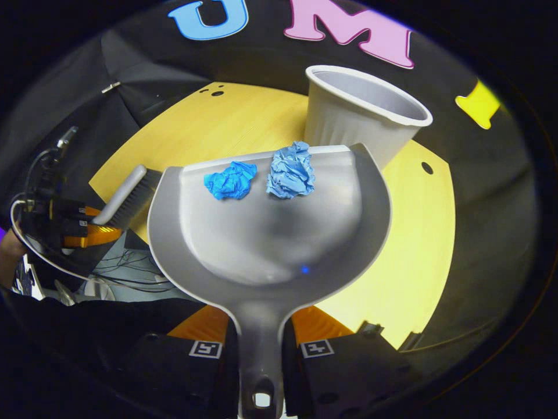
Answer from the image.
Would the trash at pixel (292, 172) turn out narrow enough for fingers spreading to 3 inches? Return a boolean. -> true
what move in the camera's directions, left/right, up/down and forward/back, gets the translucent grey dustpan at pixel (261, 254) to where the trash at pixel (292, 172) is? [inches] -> right 1.1 inches, up 3.1 inches, forward 0.2 inches
